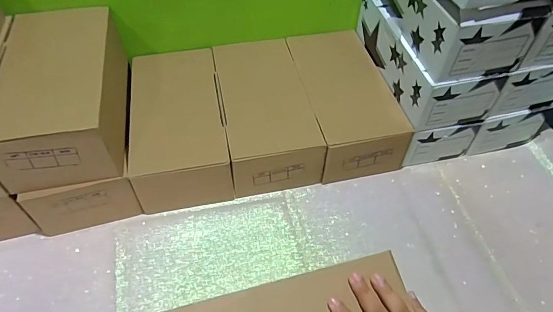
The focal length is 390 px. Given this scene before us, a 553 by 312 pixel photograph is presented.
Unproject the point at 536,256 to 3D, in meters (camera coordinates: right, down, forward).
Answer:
(0.378, 0.146, 0.569)

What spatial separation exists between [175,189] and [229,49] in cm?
28.7

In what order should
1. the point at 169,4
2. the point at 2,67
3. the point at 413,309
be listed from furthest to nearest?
the point at 169,4
the point at 2,67
the point at 413,309

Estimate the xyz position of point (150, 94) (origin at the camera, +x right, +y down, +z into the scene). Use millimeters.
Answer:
(-205, -99, 636)

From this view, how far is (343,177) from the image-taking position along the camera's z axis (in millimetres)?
634

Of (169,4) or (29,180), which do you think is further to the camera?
(169,4)

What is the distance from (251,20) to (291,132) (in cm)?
24.9

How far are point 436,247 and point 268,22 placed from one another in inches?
18.71

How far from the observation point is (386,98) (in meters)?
0.613

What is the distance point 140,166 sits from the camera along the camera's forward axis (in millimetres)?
543

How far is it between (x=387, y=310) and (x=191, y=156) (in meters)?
0.330

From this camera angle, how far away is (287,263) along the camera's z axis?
1.839ft

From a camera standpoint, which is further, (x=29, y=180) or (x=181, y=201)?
(x=181, y=201)

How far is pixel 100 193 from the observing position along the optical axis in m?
0.543

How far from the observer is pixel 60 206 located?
1.762 ft

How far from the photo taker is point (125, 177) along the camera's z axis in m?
0.535

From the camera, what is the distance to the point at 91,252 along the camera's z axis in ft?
1.852

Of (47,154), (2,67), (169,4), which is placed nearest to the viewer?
(47,154)

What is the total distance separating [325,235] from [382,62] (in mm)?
306

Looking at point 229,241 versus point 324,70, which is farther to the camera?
point 324,70

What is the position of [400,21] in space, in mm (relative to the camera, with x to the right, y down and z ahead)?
(190, -206, 601)

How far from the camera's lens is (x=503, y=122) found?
62.8 cm

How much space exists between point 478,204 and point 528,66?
21.9 cm
